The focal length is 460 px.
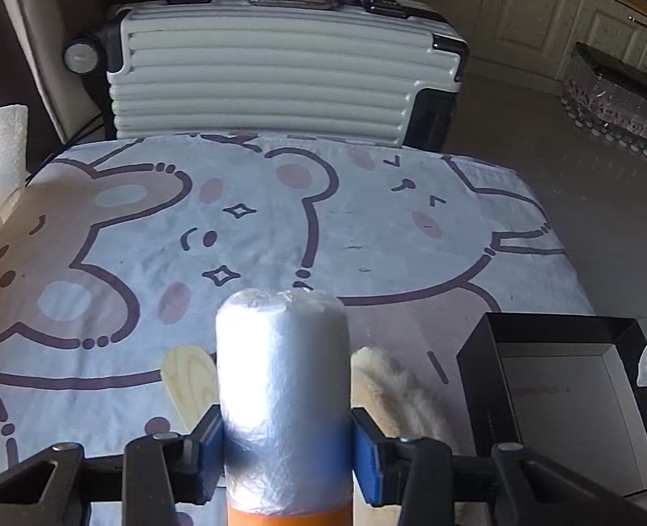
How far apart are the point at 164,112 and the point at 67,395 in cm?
41.0

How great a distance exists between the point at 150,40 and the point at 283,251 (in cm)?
32.7

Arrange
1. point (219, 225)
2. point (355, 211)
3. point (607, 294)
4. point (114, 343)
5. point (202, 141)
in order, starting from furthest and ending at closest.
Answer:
point (607, 294), point (202, 141), point (355, 211), point (219, 225), point (114, 343)

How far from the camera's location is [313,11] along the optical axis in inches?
21.13

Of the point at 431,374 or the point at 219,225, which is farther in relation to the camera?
the point at 219,225

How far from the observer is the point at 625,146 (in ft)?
4.263

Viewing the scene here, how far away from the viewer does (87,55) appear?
49.9cm

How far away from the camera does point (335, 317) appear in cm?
13.2

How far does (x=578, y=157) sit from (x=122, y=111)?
1.174 metres

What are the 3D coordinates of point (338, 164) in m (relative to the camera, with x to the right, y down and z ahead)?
(0.021, -0.132, 0.600)

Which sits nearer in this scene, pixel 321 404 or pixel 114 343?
pixel 321 404

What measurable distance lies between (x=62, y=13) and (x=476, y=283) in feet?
2.024

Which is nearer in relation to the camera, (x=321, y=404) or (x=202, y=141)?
(x=321, y=404)

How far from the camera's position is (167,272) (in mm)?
444

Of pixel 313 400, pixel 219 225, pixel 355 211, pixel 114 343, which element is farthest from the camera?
pixel 355 211

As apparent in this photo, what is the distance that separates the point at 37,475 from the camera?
7.2 cm

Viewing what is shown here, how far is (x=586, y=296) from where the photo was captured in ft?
1.664

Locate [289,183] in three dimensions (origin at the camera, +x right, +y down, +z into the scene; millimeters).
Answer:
(-42, -100, 564)

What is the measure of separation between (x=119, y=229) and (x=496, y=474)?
48.8cm

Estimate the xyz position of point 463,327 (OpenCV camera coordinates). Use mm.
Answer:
(142, 63, 440)

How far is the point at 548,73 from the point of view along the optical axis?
1.393m

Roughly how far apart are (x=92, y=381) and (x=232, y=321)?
296mm

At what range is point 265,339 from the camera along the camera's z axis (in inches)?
4.88
